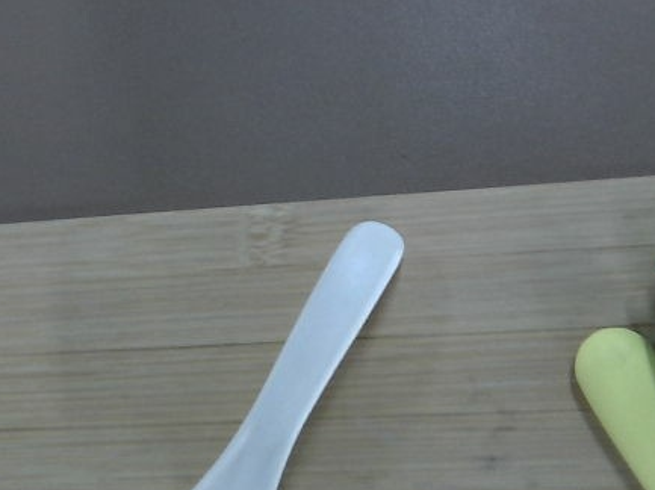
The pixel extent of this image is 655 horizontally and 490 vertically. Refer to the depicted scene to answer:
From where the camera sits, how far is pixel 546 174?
218mm

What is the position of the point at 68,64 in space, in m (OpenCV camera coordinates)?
(-0.089, -0.062, 0.242)

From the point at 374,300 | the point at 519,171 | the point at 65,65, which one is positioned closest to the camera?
the point at 374,300

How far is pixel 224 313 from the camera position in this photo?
20.9 centimetres

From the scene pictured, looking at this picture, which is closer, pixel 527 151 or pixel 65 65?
pixel 527 151

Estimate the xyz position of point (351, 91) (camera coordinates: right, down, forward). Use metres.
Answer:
(0.008, -0.050, 0.229)

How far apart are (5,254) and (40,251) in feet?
0.037

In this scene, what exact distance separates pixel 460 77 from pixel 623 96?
5.1 centimetres

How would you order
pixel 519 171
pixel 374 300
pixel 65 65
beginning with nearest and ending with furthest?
pixel 374 300 < pixel 519 171 < pixel 65 65

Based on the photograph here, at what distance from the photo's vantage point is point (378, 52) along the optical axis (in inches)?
9.03

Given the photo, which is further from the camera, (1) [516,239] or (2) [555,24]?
(2) [555,24]

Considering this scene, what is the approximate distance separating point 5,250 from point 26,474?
0.225 ft

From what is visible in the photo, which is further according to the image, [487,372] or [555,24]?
[555,24]

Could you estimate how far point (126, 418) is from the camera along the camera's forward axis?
0.685 ft

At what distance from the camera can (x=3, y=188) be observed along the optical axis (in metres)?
0.240

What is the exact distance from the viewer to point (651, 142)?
21.6 centimetres

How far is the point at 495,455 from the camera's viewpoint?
0.195 meters

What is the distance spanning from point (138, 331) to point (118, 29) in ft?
0.346

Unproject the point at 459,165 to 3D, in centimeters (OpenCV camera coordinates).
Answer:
(4.2, -2.5, 22.2)

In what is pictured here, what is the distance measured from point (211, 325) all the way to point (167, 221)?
3.5 cm

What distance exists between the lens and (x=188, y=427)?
0.677 ft

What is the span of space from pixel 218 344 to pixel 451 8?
131 mm

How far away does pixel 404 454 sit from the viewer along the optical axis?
19.8cm
